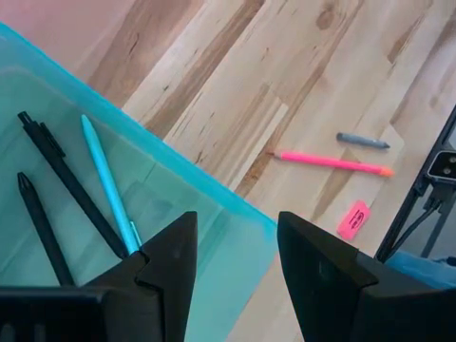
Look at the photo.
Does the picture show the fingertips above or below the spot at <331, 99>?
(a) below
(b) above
(a) below
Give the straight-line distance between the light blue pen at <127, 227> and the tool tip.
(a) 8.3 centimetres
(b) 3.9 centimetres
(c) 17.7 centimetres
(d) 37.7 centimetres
(c) 17.7 centimetres
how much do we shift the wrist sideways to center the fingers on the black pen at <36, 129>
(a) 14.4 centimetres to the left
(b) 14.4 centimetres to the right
(a) 14.4 centimetres to the left
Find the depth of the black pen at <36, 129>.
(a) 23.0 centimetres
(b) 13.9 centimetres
(a) 23.0 centimetres
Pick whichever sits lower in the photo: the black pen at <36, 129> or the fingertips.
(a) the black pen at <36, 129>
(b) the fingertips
(b) the fingertips
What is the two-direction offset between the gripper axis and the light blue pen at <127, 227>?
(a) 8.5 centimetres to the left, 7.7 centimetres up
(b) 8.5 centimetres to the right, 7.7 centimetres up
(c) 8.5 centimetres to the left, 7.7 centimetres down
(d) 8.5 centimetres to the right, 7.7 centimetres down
(c) 8.5 centimetres to the left, 7.7 centimetres down
